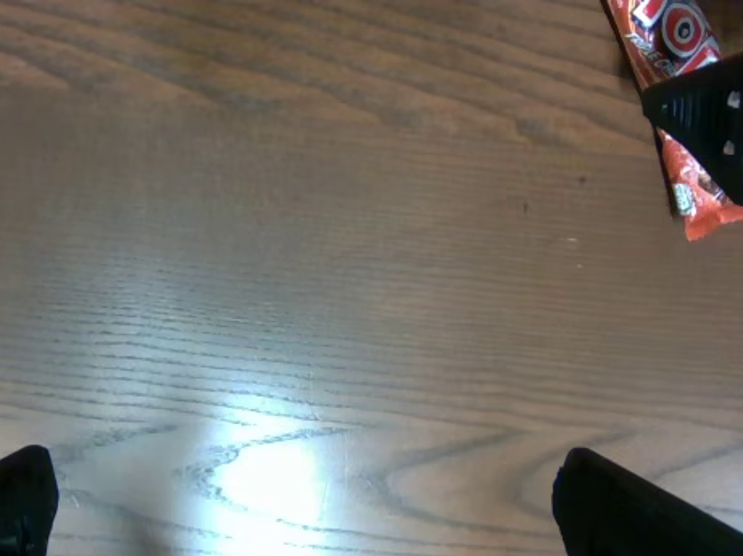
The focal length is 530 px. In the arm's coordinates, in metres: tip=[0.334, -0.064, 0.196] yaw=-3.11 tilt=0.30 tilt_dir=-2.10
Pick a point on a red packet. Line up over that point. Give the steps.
Red packet: pixel (663, 31)
Going straight down, the gripper lands at: (242, 278)
Error right in the image: about 0.220 m
Error up in the image: about 0.133 m
Image right, in the arm's axes = (cos(yaw), sin(yaw)) = (cos(-3.11), sin(-3.11)) = (-1.000, -0.032)
Image up, in the arm's axes = (-sin(yaw), cos(yaw)) = (0.032, -1.000)
Move = error right * image right + error up * image up = 0.220 * (-1.000, -0.032) + 0.133 * (0.032, -1.000) = (-0.216, -0.140) m
Target = tip + move = (0.334, -0.064) + (-0.216, -0.140) = (0.118, -0.204) m
Length of the move = sqrt((-0.216)^2 + (-0.140)^2) = 0.257 m
Lined up before the move (within 0.02 m)? 0.257 >= 0.02, so no
